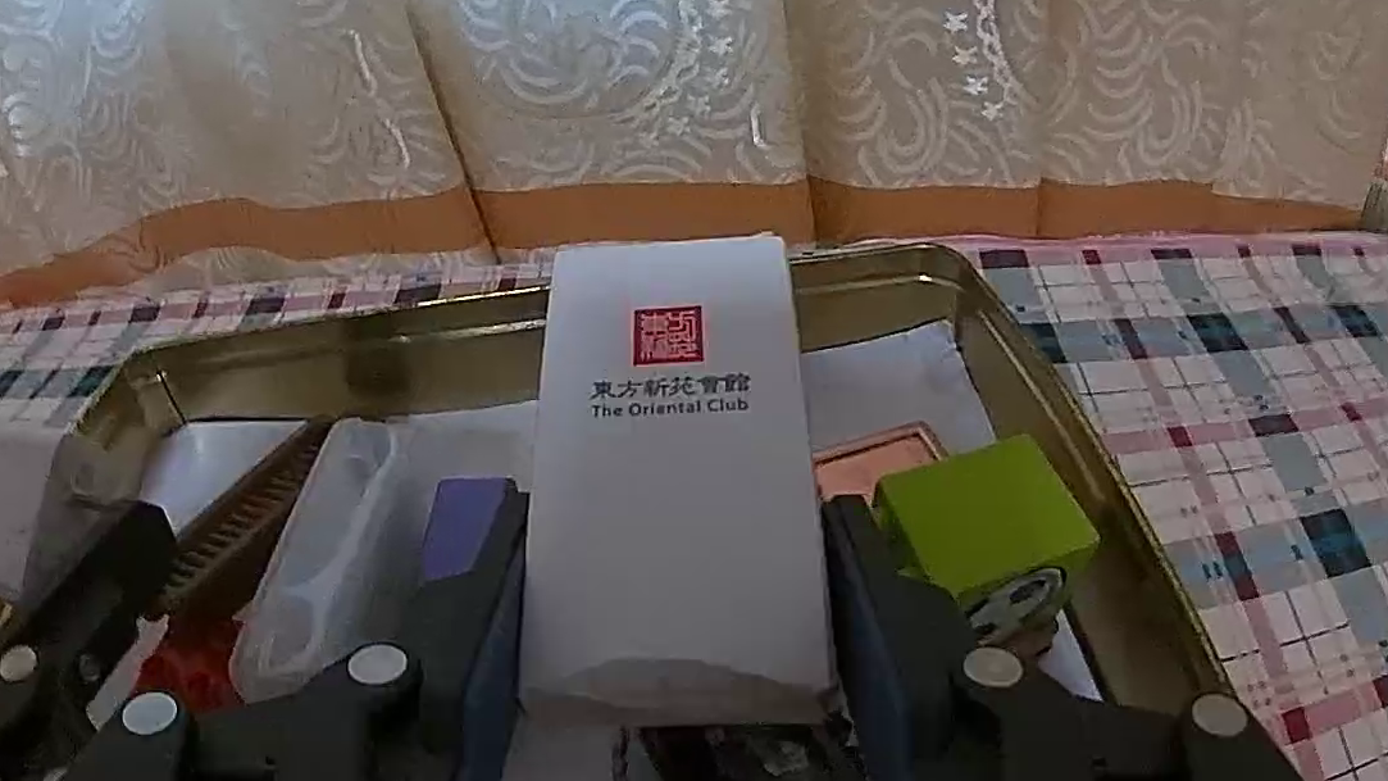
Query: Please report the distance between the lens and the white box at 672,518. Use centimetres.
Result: 10.5
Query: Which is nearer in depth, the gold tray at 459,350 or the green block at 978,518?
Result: green block
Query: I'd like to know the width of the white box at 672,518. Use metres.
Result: 0.039
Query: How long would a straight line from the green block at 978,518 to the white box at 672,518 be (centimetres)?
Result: 7.3
